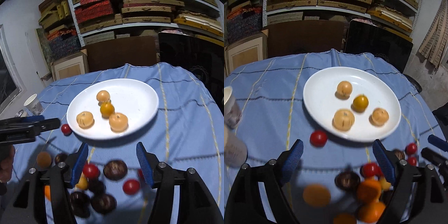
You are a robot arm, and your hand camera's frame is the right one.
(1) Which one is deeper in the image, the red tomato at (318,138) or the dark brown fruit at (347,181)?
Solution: I think the red tomato.
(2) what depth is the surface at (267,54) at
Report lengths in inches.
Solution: It's about 33.2 inches away.
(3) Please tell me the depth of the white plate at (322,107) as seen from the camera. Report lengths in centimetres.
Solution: Depth: 24.8 centimetres.
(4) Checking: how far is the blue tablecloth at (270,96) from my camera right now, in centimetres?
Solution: Maybe 25.3 centimetres.
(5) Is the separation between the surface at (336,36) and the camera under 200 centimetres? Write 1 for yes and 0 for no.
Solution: 1
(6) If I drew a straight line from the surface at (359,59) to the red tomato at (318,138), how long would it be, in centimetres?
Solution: Roughly 43.5 centimetres in a straight line.
